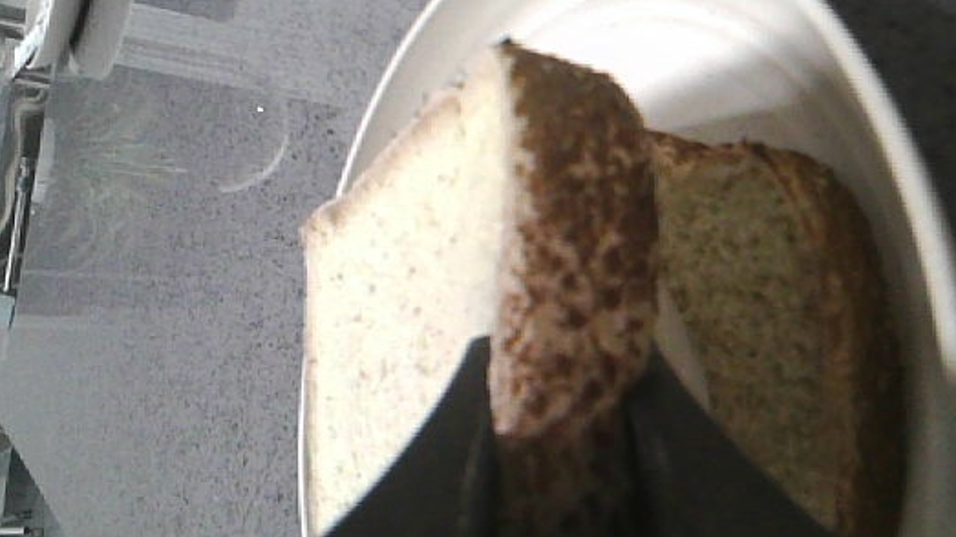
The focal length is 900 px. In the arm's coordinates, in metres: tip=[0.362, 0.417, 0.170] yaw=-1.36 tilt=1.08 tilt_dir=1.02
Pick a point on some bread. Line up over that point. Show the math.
Bread: at (768, 252)
Going straight down, the gripper lands at: (720, 402)
Error right in the picture ≈ 0.011 m
Error up in the picture ≈ 0.020 m
Picture right, in the arm's axes = (cos(yaw), sin(yaw)) = (cos(-1.36), sin(-1.36)) = (0.209, -0.978)
Picture up, in the arm's axes = (-sin(yaw), cos(yaw)) = (0.978, 0.209)
Move = error right × picture right + error up × picture up = 0.011 × (0.209, -0.978) + 0.020 × (0.978, 0.209) = (0.022, -0.007) m
New position = tip + move = (0.362, 0.417) + (0.022, -0.007) = (0.384, 0.410) m
Distance to move = √(0.022² + (-0.007)²) = 0.023 m
Lined up already (within 0.02 m)? 0.023 ≥ 0.02, so no
